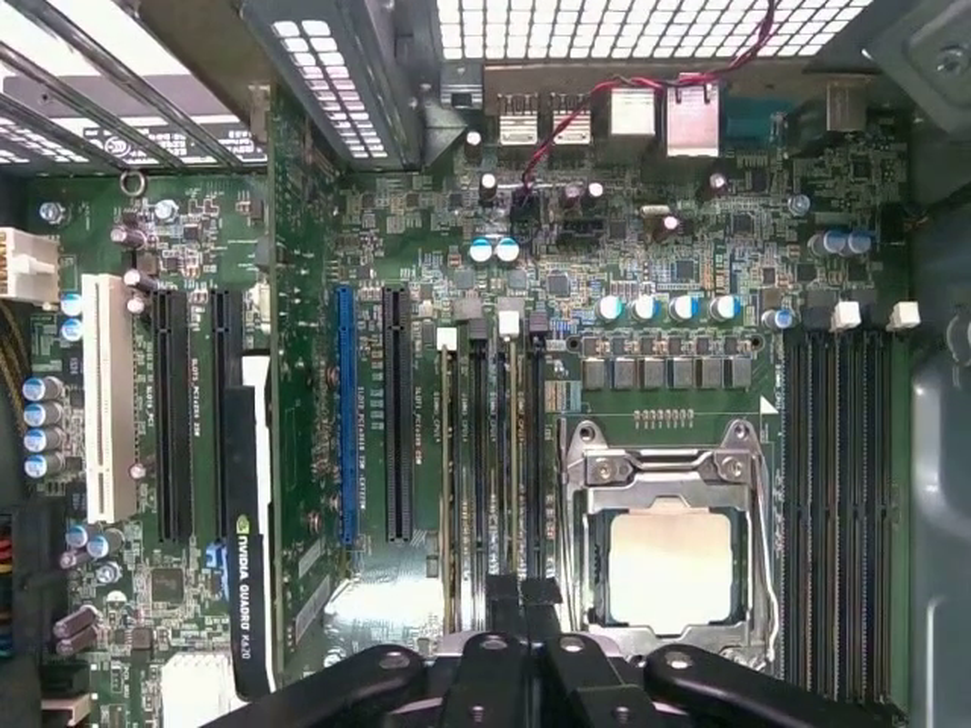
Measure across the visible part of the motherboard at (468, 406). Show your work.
Physical span ≈ 31.2 cm
Endpoints: (45, 413), (908, 400)
Span in pixels = √((908 − 45)² + (413 − 400)²) = 863 px
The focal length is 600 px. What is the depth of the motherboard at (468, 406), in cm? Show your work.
Depth = focal length × physical span / span in pixels = 600 × 31.2 / 863 = 21.7 cm
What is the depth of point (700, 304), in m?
0.217
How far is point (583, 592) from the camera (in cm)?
21.5
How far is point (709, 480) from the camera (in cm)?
21.4
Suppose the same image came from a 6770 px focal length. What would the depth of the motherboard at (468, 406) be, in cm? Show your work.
Depth = focal length × physical span / span in pixels = 6770 × 31.2 / 863 = 244.8 cm
